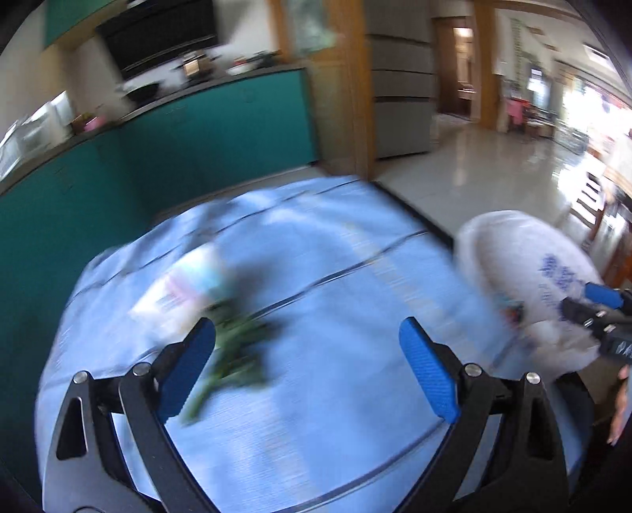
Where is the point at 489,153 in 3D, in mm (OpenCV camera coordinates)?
(1883, -1029, 1806)

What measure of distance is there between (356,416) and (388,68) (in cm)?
184.6

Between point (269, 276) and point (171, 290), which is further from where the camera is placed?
point (269, 276)

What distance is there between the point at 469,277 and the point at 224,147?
1.577 meters

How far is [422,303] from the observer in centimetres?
18.9

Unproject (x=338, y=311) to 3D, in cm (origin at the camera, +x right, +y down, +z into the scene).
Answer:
(2.6, 4.8, 19.6)

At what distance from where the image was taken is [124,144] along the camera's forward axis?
1111mm

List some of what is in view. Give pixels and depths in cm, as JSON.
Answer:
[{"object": "light blue cloth", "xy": [336, 268], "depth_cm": 23.4}]

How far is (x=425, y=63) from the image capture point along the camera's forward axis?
49.20 inches

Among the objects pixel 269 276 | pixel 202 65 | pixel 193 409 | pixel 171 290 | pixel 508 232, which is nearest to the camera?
pixel 193 409

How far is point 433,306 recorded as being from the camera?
0.185 m

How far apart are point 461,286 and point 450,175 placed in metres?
1.651

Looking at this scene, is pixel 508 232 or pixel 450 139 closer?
pixel 508 232

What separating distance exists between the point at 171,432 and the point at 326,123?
1.541 m

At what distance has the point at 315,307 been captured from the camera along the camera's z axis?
0.663 ft

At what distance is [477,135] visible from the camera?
2.357 meters

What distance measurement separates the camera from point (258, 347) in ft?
0.589

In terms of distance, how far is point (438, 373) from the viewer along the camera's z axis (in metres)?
0.070
